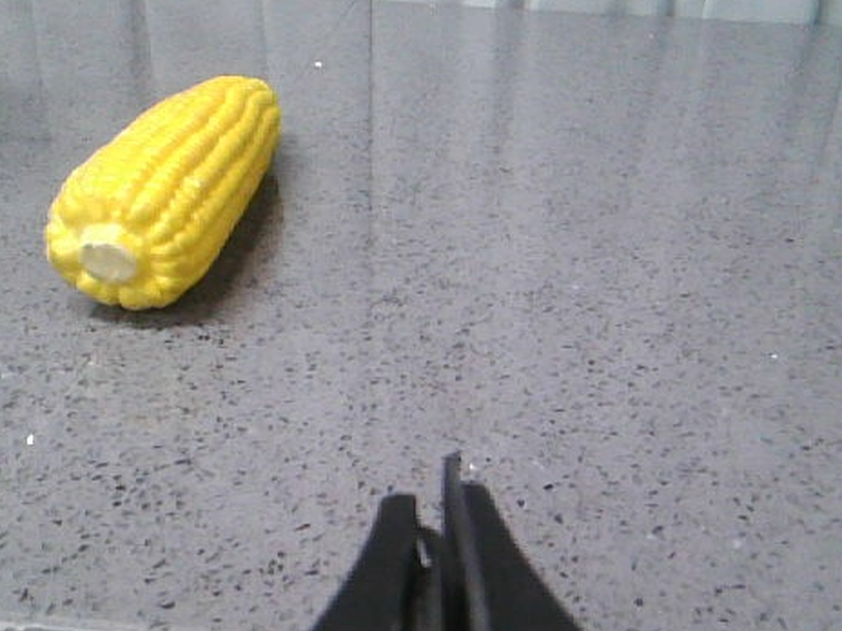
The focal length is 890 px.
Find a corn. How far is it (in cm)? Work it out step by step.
Position in the image: (142, 218)
Edge pixels: (104, 145), (235, 223)
Span in the image = √((235 − 104)² + (223 − 145)²) = 152 px
True span ≈ 4.9 cm
Distance = focal length × true span ÷ span in the image = 890 × 4.9 ÷ 152 = 28.7 cm
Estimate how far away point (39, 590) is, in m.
0.194
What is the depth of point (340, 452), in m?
0.237
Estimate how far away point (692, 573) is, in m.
0.205
